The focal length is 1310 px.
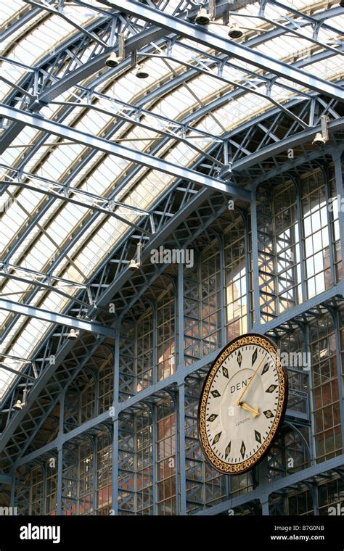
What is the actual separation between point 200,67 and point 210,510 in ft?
46.8

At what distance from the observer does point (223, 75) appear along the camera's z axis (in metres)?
42.7

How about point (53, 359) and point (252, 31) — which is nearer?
point (252, 31)

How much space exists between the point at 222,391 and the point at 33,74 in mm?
11871

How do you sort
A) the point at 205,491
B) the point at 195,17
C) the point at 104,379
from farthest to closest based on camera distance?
the point at 104,379 > the point at 205,491 > the point at 195,17

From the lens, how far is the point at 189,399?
4594 centimetres

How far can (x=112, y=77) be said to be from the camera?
4431 centimetres

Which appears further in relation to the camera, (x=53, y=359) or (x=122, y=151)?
(x=53, y=359)

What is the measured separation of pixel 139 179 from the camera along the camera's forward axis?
47.4 meters

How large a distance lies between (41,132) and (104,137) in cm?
218

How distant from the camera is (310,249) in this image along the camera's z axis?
42750 mm

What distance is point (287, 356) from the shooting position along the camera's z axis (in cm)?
4178

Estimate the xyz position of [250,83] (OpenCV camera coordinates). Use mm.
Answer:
(2396, -5841, 39938)

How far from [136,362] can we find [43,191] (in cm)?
924

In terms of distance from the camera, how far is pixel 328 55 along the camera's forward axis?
40.2 m

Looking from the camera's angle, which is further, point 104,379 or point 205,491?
point 104,379

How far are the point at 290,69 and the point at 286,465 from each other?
1216cm

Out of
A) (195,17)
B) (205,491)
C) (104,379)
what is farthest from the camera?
(104,379)

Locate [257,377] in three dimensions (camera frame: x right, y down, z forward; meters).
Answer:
(2.68, 3.20, 41.25)

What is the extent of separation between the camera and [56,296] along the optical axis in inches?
2067

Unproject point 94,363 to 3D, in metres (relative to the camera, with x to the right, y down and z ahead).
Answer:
(-3.10, 3.54, 52.66)

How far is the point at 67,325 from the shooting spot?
50.0 meters

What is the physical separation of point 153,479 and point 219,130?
41.7ft
